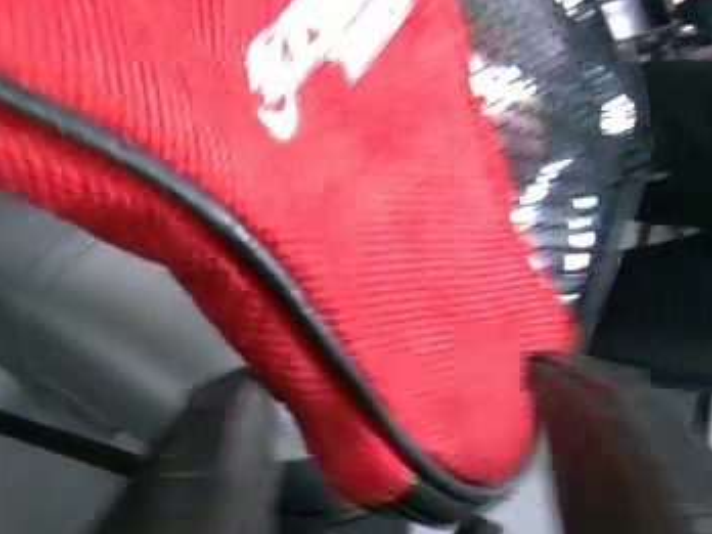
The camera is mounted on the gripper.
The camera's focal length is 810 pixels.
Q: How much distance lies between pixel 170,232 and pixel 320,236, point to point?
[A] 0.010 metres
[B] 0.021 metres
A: B
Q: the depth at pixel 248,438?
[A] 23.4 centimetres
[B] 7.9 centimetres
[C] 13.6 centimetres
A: B
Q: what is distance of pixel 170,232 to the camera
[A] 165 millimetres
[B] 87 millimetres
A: B
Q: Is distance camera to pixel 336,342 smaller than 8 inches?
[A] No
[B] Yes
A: B
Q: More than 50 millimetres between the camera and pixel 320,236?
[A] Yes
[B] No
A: A
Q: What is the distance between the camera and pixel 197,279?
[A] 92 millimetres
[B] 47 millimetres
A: A
